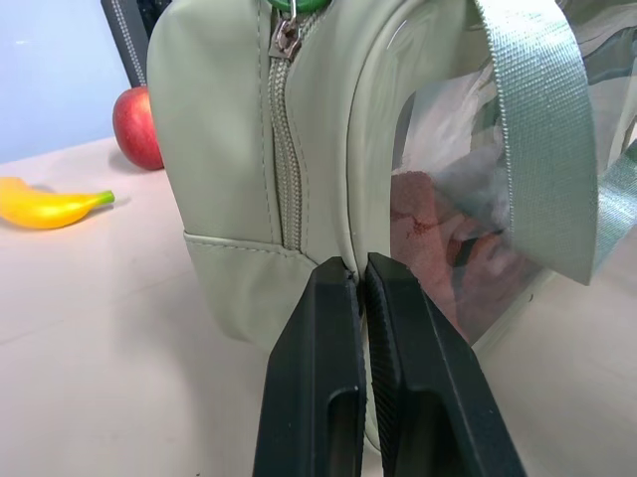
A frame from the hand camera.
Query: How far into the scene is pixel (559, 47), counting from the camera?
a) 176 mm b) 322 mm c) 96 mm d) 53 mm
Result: c)
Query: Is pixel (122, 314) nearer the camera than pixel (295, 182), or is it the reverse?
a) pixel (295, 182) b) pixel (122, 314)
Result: a)
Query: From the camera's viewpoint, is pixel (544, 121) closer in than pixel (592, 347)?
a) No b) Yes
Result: b)
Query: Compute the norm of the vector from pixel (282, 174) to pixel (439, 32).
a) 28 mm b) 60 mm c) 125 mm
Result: b)
